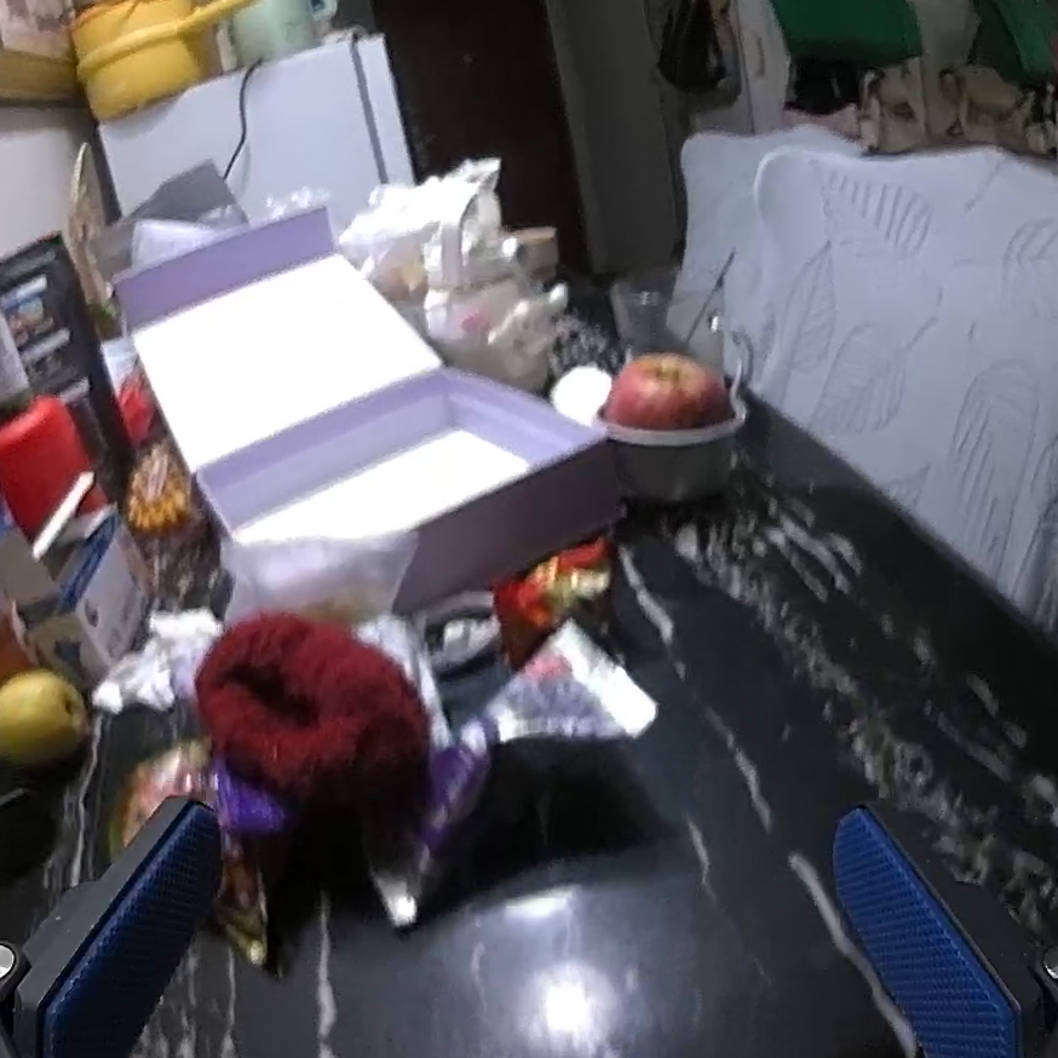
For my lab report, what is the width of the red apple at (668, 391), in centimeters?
7.2cm

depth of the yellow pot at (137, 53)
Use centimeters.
85.4cm

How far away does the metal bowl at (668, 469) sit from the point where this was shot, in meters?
0.438m

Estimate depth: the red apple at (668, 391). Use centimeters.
42.2cm

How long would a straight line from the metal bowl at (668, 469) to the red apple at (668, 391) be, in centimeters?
4.7cm

